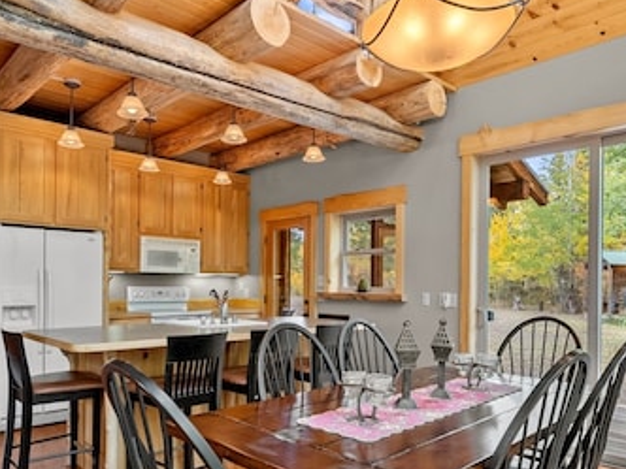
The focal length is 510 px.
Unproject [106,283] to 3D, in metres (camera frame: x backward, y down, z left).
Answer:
(-4.77, 0.48, 1.97)

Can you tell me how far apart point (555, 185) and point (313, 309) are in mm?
2603

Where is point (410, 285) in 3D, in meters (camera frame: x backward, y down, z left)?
(-4.54, 0.47, -0.85)

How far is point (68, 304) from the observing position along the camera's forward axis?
4375mm

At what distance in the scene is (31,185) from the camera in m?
4.30

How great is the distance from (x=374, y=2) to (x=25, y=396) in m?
3.23

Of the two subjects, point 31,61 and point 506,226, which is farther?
point 506,226

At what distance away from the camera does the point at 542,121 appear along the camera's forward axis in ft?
12.6

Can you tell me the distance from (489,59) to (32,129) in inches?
147

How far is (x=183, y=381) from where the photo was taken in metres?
2.74

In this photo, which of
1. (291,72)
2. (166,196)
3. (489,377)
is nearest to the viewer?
(489,377)

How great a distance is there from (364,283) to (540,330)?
1.66 m

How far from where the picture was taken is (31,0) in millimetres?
2357

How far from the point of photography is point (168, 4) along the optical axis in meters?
3.00

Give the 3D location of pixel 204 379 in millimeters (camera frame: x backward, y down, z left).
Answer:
(-2847, 843, 627)

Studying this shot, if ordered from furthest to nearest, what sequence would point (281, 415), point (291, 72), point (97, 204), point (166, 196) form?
1. point (166, 196)
2. point (97, 204)
3. point (291, 72)
4. point (281, 415)

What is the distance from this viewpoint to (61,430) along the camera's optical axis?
161 inches

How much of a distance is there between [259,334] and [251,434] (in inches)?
68.3

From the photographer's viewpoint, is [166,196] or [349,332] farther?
[166,196]

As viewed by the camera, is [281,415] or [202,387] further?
[202,387]

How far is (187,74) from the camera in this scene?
9.98 ft

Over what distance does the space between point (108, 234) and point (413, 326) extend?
2978 millimetres

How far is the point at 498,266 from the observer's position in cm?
412
